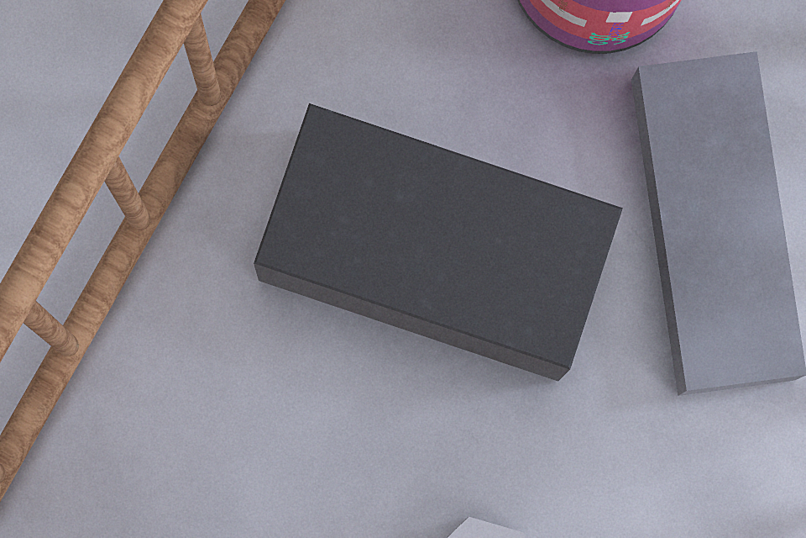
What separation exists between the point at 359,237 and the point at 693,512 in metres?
0.149

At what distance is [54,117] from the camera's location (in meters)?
0.831

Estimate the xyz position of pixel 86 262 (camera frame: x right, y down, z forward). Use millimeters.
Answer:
(-107, -2, 825)

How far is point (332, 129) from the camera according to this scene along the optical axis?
2.576 feet

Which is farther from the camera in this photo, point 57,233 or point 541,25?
point 541,25

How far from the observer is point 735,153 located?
81.3cm

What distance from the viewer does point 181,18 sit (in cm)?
68.4

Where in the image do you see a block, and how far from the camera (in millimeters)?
[718, 224], 809 millimeters

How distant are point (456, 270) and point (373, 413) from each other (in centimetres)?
6.8

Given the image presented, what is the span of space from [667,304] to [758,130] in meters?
0.065

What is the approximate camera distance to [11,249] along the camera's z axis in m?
0.825

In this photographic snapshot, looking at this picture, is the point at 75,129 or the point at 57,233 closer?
the point at 57,233

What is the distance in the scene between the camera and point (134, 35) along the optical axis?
32.87 inches

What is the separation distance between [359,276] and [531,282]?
55mm

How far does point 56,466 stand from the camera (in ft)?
2.676

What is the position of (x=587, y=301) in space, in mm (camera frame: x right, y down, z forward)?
(59, 10, 780)

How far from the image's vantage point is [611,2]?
29.93 inches
